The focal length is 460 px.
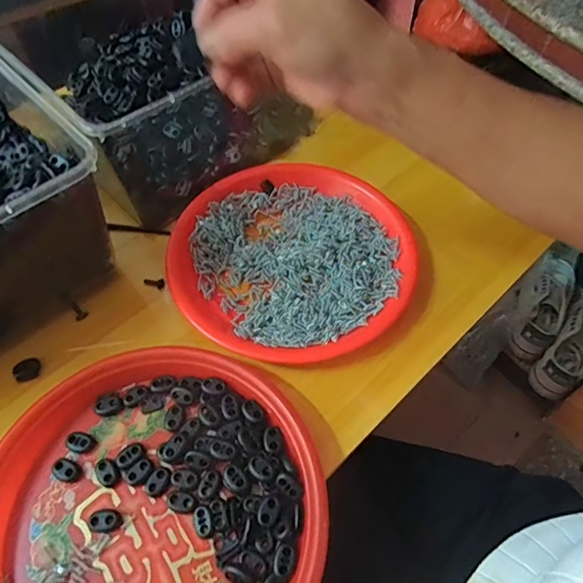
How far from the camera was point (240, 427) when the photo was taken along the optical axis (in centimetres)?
34.9

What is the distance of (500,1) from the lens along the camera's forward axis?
0.611 m

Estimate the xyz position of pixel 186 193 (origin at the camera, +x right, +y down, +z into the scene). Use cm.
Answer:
(-11.0, -10.2, 47.9)

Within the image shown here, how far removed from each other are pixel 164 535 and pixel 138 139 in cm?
38.0

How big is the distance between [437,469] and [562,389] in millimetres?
471

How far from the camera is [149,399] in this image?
37.3 cm

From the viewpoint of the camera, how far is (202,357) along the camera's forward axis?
36.9cm

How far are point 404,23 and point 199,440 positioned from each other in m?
1.147

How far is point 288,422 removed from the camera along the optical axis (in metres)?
0.343

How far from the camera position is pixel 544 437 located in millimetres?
880

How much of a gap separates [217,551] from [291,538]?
5.3 cm

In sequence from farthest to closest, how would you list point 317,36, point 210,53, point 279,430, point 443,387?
point 443,387, point 279,430, point 210,53, point 317,36

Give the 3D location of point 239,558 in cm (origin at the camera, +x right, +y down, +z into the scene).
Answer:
(-3.5, 18.0, 31.0)

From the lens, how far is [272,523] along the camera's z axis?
0.314m

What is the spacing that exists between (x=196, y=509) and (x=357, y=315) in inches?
7.88

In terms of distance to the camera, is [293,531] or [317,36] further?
[293,531]

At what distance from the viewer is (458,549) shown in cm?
44.2

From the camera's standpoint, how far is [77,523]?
1.067 feet

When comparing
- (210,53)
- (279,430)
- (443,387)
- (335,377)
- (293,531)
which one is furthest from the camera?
(443,387)

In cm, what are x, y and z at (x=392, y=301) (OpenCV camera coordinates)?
(8.9, 0.9, 40.4)

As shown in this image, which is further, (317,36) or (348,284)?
(348,284)

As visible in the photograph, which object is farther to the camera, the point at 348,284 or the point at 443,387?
the point at 443,387

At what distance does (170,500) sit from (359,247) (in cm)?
27.2
